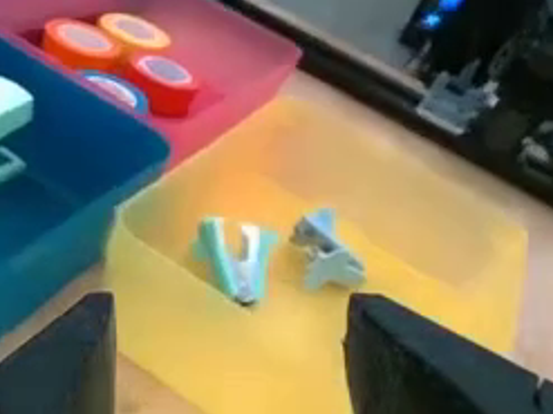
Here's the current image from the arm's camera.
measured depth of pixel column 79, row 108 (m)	0.399
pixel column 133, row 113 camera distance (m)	0.394
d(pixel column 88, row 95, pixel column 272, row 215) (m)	0.164
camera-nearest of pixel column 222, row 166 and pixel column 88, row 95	pixel column 88, row 95
